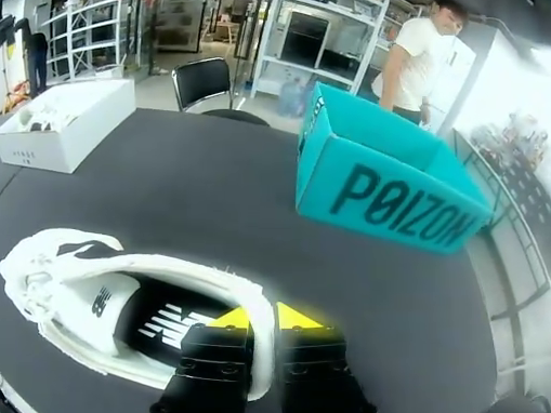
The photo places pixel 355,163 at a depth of 0.296 m.
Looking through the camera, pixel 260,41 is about 2.221 m away.
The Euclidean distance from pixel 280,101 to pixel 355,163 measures 2.355 m.
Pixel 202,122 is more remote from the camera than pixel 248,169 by 0.091 m.
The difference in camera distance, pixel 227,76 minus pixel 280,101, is -1.430 m.
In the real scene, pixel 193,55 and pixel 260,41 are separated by 2.734 m, point to point.
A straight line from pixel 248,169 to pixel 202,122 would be 0.210 m long.
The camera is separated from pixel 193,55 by 3.983 m.
